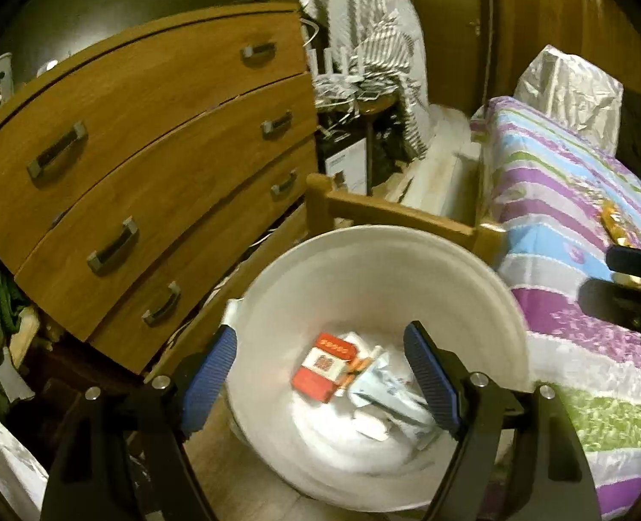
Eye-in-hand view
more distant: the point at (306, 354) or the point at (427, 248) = point at (306, 354)
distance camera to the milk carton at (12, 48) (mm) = Not in the image.
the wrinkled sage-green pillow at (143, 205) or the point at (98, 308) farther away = Not in the image.
